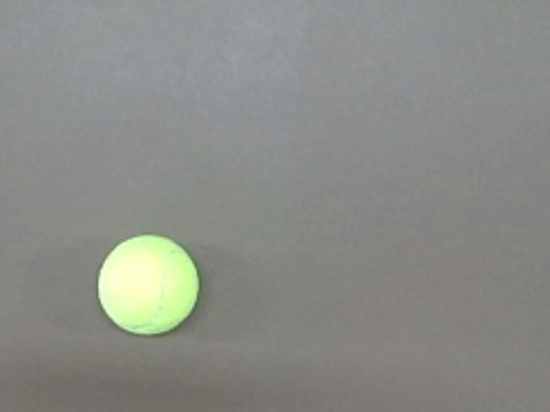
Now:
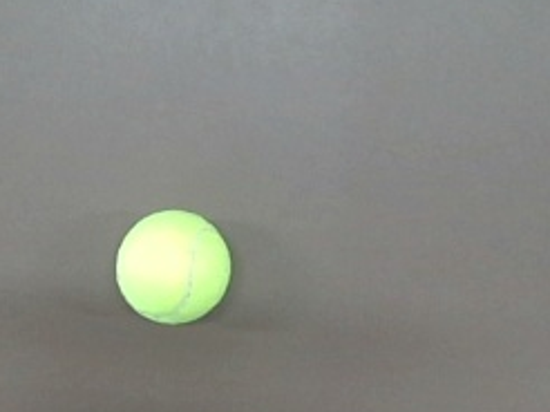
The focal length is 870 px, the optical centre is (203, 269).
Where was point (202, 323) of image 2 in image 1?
[175, 334]
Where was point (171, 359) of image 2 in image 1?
[148, 368]
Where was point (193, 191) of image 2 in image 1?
[164, 220]
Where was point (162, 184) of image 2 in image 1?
[136, 215]
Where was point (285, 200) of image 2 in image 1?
[245, 225]
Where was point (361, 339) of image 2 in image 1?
[316, 346]
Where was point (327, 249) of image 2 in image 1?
[283, 267]
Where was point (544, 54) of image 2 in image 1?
[465, 94]
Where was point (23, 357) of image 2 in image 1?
[17, 369]
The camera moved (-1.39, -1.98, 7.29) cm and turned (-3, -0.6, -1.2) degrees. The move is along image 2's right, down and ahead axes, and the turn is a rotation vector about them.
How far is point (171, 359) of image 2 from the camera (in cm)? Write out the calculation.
Same point in image 1: (148, 368)
Lens distortion: small
Corrected for the turn = (148, 368) rotated by (3, 0.6, 1.2) degrees = (156, 321)
Shift in y = 321 − 359 = -38 px
Pixels from centre = 321 − 269 = 52 px
Depth = (focal length × move down − pixels from centre × move ahead) / shift = (870 × (-1.98) − 52 × 7.29) / (-38) = (-1722.6 − 379.08) / (-38) = -2101.68 / (-38) = 55.3 cm
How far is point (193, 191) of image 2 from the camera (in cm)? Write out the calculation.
Same point in image 1: (164, 220)
Lens distortion: small
Corrected for the turn = (164, 220) rotated by (3, 0.6, 1.2) degrees = (174, 173)
Shift in x = 174 − 193 = -19 px
Pixels from centre = 174 − 203 = -29 px
Depth = (focal length × move right − pixels from centre × move ahead) / shift = (870 × (-1.39) − (-29) × 7.29) / (-19) = (-1209.3 − (-211.41)) / (-19) = -997.89 / (-19) = 52.5 cm
